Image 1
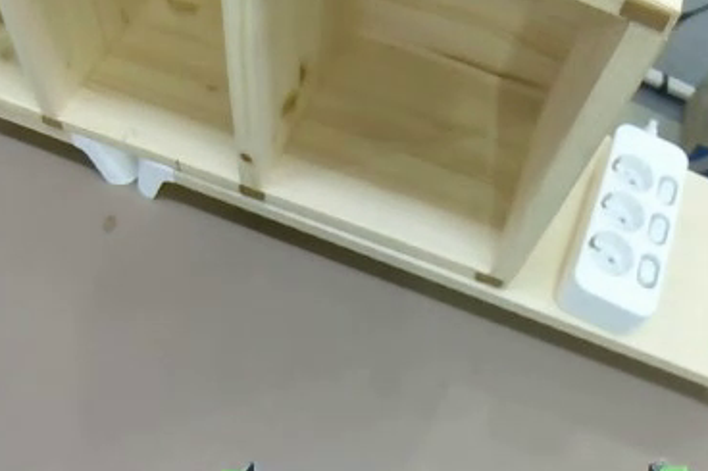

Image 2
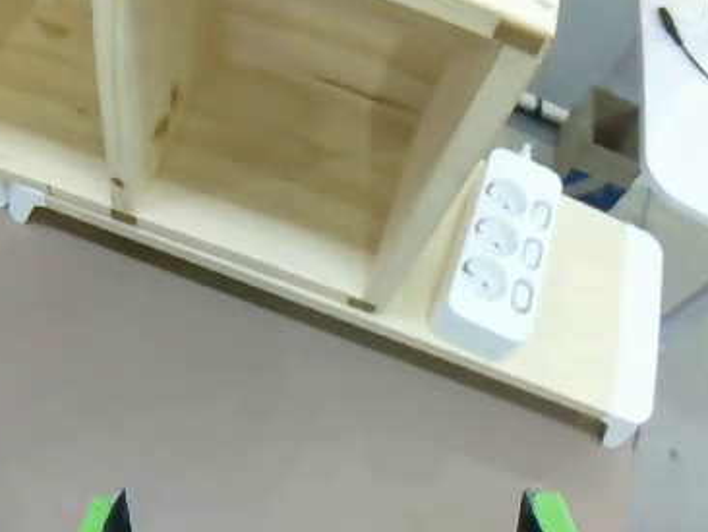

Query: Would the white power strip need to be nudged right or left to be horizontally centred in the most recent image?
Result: Left
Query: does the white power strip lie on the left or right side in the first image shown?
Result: Right
